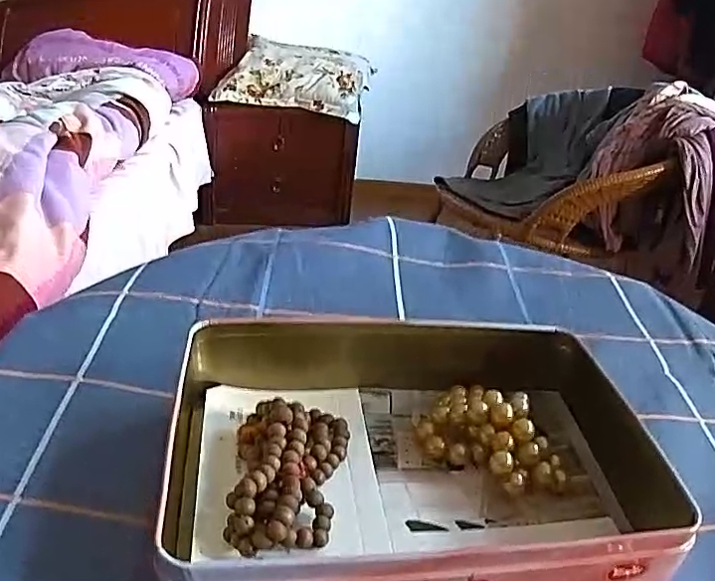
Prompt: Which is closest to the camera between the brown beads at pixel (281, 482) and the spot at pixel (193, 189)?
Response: Closer: the brown beads at pixel (281, 482)

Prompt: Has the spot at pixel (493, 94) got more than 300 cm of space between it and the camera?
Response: No.

